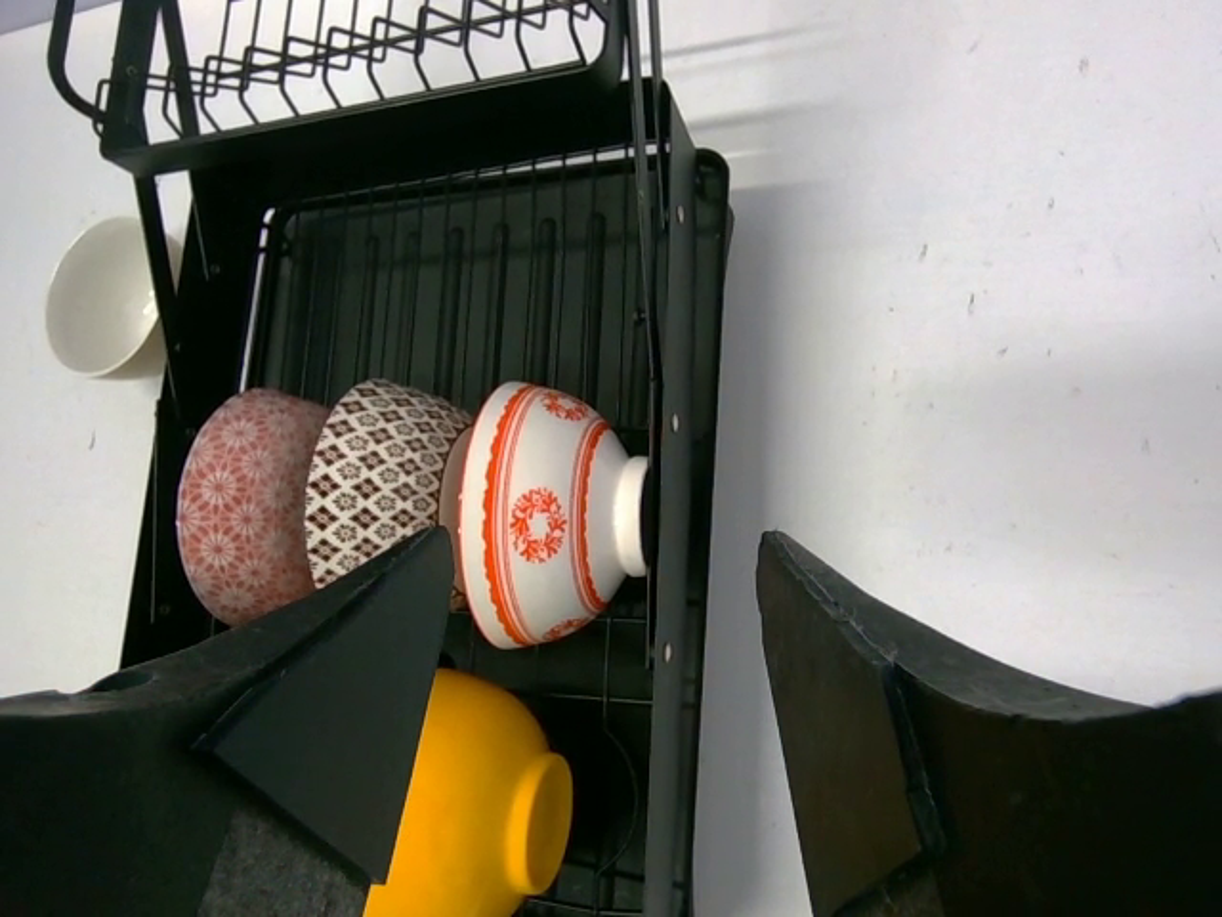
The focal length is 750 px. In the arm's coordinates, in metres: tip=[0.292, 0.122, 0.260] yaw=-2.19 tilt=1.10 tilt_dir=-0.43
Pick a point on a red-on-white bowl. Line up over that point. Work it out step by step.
Red-on-white bowl: at (548, 514)
Spot straight below the gripper: (791, 578)
Gap right in the image ≈ -0.066 m
Gap up in the image ≈ 0.020 m
Image right, in the arm's axes = (cos(yaw), sin(yaw)) = (cos(-2.19), sin(-2.19)) = (-0.580, -0.814)
Image up, in the arm's axes = (-sin(yaw), cos(yaw)) = (0.814, -0.580)
Move = gap right · image right + gap up · image up = -0.066 · (-0.580, -0.814) + 0.020 · (0.814, -0.580) = (0.055, 0.042) m
Goal = tip + move = (0.292, 0.122) + (0.055, 0.042) = (0.347, 0.164) m
Length of the move = √(0.055² + 0.042²) = 0.069 m
Lined up already (within 0.02 m)? 0.069 ≥ 0.02, so no
